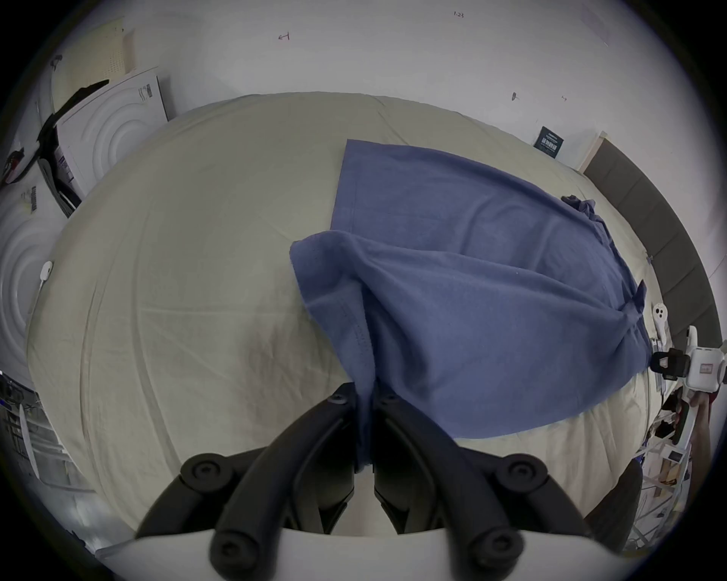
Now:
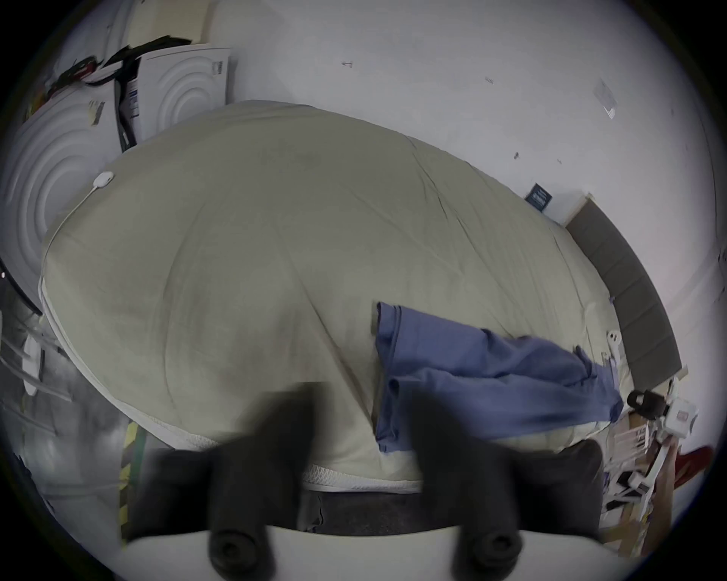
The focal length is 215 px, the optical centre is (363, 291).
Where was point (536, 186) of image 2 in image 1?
[544, 130]
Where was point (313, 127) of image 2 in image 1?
[234, 121]
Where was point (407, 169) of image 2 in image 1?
[359, 136]
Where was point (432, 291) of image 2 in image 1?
hidden
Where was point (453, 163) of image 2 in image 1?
[437, 116]
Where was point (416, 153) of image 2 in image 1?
[381, 112]
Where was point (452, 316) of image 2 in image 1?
hidden
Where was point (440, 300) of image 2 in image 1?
hidden
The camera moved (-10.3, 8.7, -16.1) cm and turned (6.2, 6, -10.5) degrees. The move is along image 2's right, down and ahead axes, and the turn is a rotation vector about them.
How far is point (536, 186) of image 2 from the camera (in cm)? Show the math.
Match in image 1: (544, 130)
Lens distortion: too large to triangulate
Depth ≈ 92.7 cm
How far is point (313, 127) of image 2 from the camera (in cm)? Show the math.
Match in image 1: (234, 121)
Lens distortion: too large to triangulate
Depth ≈ 49.1 cm
